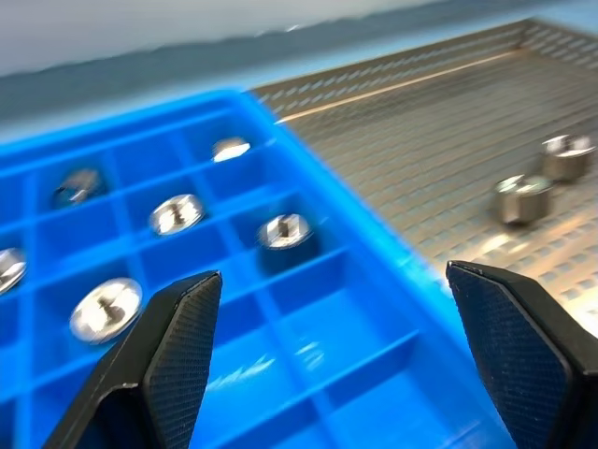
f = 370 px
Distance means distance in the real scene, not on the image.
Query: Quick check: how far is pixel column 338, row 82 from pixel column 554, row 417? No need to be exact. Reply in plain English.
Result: The real-world distance between pixel column 338, row 82 and pixel column 554, row 417 is approximately 43 cm.
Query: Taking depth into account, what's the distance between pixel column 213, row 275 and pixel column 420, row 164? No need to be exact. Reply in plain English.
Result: Straight-line distance, pixel column 213, row 275 to pixel column 420, row 164: 29 cm.
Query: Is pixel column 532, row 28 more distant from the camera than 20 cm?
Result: Yes.
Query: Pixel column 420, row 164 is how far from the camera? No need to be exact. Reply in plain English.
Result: Pixel column 420, row 164 sits 34 cm from the camera.
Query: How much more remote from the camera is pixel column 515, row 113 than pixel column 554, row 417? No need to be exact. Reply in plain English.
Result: Measured from the camera, pixel column 515, row 113 sits behind pixel column 554, row 417 by 33 cm.
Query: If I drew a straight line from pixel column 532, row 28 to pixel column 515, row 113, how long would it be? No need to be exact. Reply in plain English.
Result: The vector from pixel column 532, row 28 to pixel column 515, row 113 has a length of 21 cm.
